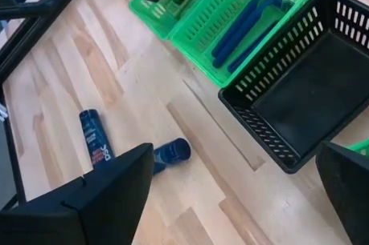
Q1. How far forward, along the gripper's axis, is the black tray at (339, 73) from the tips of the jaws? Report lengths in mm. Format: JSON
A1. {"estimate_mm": 178}

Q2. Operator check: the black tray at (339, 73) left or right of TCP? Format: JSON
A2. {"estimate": "right"}

